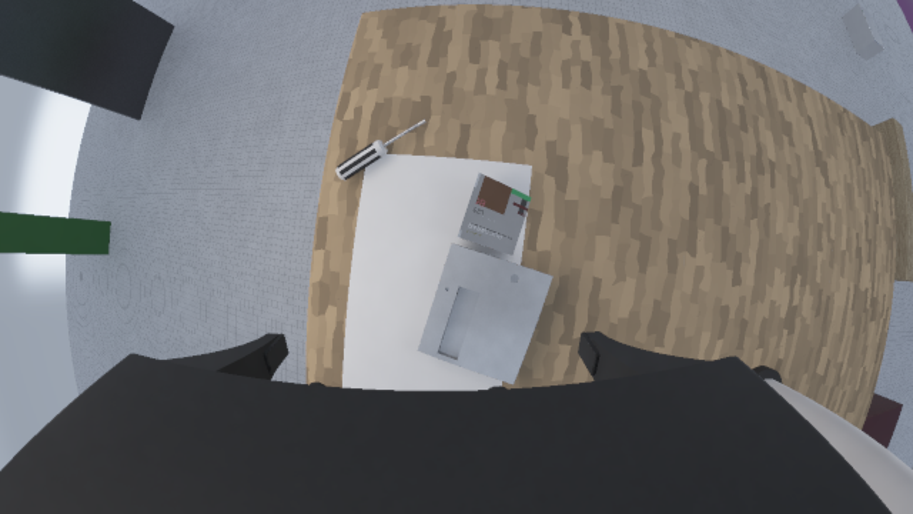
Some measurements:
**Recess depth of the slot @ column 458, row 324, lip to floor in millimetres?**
9 millimetres

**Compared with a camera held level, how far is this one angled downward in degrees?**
80°

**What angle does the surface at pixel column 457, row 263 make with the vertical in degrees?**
90°

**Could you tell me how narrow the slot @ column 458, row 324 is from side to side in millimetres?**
24 millimetres

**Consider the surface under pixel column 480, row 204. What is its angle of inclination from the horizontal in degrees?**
37°

